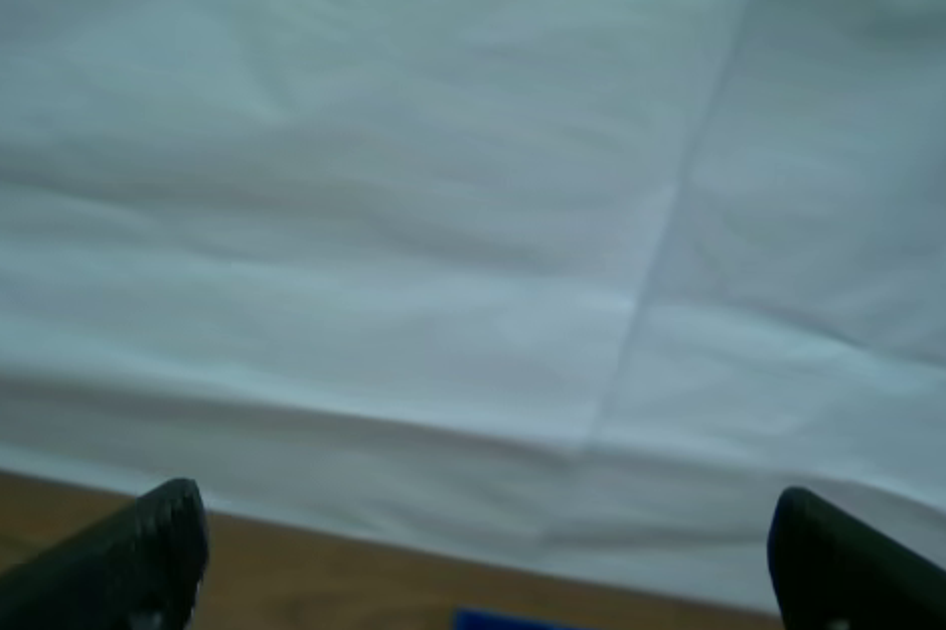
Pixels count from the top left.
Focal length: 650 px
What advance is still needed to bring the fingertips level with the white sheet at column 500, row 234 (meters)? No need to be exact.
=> Ignoring sideways offset, the white sheet at column 500, row 234 is ahead of the fingertips along the approach axis by 0.30 m.
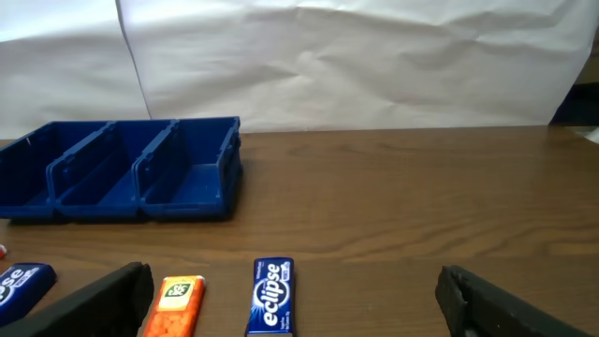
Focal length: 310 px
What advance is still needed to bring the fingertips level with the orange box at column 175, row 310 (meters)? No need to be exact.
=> Ignoring sideways offset, the orange box at column 175, row 310 is ahead of the fingertips along the approach axis by 0.10 m.
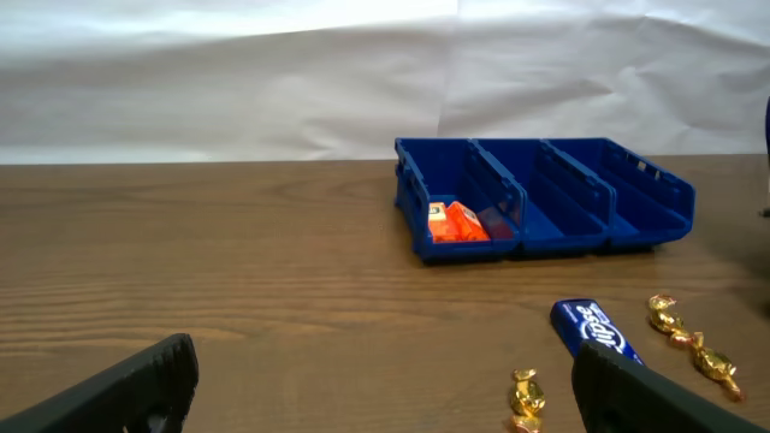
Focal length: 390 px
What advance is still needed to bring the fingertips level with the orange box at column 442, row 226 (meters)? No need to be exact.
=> Ignoring sideways offset, the orange box at column 442, row 226 is ahead of the fingertips along the approach axis by 0.29 m.
